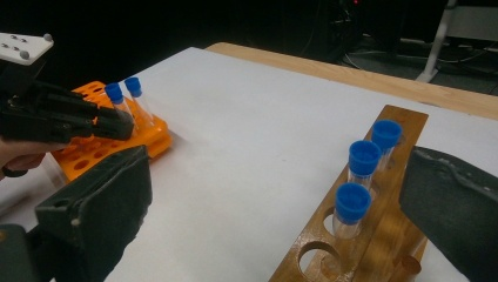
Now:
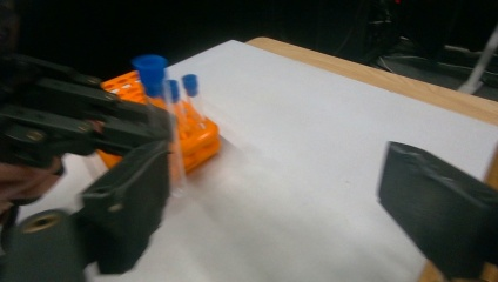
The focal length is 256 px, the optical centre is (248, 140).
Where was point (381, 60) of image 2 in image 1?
[346, 57]
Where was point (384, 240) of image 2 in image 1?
[311, 204]
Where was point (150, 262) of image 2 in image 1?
hidden
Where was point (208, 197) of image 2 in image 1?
[160, 187]
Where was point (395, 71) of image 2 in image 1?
[360, 66]
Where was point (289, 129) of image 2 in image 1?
[237, 121]
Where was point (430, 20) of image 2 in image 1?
[385, 17]
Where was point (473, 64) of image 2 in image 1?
[428, 53]
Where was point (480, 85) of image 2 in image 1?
[436, 72]
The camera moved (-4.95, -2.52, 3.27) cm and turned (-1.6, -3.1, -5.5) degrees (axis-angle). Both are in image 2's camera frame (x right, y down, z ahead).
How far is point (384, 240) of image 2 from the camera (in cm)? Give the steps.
Match in image 1: (311, 204)
Lens distortion: small
Without the rotation = (311, 204) rotated by (1.6, 3.1, 5.5) degrees = (319, 204)
Disparity in x = 319 - 384 = -65 px
Pixels from centre = 319 - 248 = 71 px
Depth = (focal length × move right - pixels from centre × move ahead) / disparity = (256 × (-4.95) - 71 × 3.27) / (-65) = (-1267.2 - 232.17) / (-65) = -1499.37 / (-65) = 23.1 cm
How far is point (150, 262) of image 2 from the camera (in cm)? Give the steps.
Match in image 1: hidden, so can't triangulate
Depth ≈ 23.5 cm
